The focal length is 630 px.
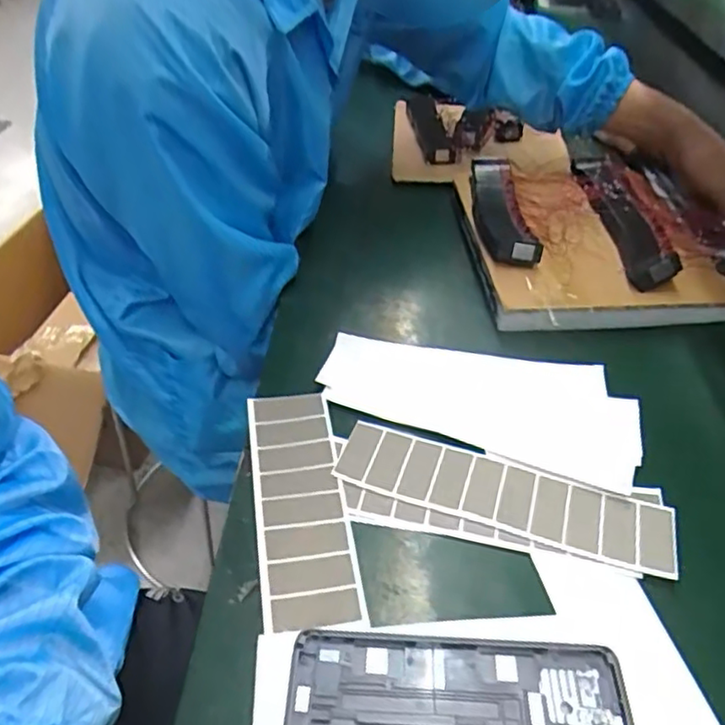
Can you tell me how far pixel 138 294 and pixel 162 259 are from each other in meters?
0.153

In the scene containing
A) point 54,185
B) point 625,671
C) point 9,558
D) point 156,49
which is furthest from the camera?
point 54,185

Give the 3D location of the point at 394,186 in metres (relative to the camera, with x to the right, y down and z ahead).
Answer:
(0.039, -0.213, 0.767)

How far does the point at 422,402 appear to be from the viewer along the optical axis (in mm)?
553

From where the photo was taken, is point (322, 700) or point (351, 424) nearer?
point (322, 700)

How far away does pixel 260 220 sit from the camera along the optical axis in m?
0.547

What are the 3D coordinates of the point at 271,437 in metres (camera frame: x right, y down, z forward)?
(-0.064, 0.053, 0.443)

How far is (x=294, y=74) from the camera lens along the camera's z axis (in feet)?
1.693

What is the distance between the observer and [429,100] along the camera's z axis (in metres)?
0.924

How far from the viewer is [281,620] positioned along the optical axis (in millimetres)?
347

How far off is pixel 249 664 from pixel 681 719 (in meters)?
0.221

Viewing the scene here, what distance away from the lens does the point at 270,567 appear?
1.206 feet

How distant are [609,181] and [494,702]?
20.48 inches

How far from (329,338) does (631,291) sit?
262mm

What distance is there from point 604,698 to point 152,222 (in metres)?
0.449

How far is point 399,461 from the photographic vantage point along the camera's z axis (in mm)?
432

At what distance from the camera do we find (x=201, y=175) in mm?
471

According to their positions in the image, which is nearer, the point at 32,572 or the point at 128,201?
the point at 32,572

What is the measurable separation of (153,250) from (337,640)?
35.4 centimetres

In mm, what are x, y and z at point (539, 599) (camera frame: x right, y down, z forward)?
(100, 134, 358)

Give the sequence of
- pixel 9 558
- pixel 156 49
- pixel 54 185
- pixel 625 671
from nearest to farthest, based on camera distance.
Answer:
pixel 9 558, pixel 625 671, pixel 156 49, pixel 54 185

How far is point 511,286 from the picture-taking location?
1.809ft
